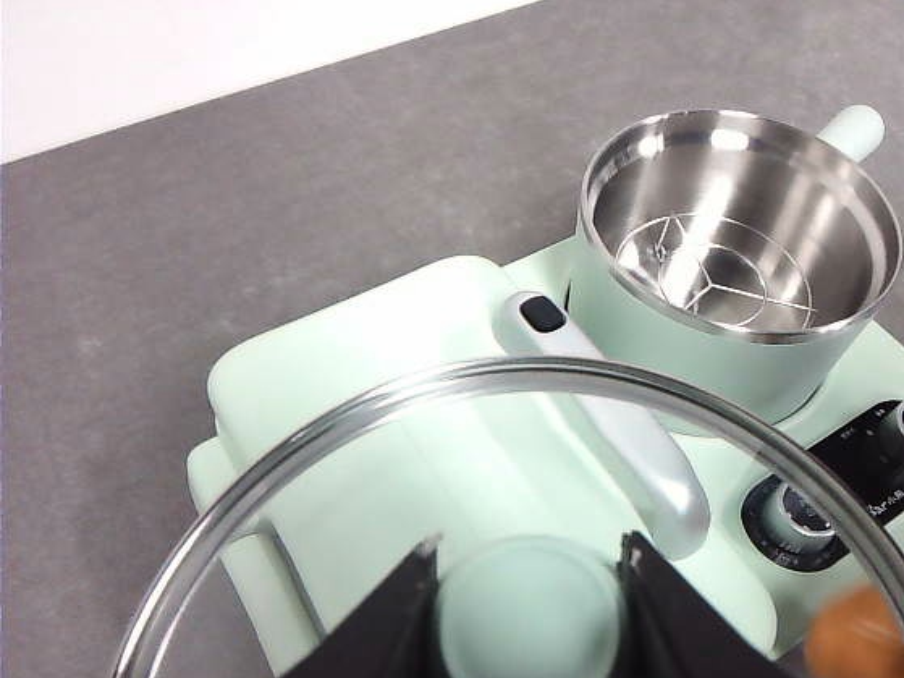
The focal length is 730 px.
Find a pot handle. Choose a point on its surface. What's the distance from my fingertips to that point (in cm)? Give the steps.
Where the fingertips would meet: at (535, 562), depth ≈ 12.3 cm
Pot handle: at (853, 130), depth ≈ 43.8 cm
Ahead = object depth − fingertip depth = 43.8 − 12.3 = 31.5 cm
Right of the fingertips ≈ 19.1 cm
Down from the fingertips ≈ -18.1 cm
Straight-line distance = √(ahead² + right² + down²) = √(31.5² + 19.1² + (-18.1)²) = 41.0 cm
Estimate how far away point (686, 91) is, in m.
0.643
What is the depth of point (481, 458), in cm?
33.9
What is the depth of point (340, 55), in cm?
64.1
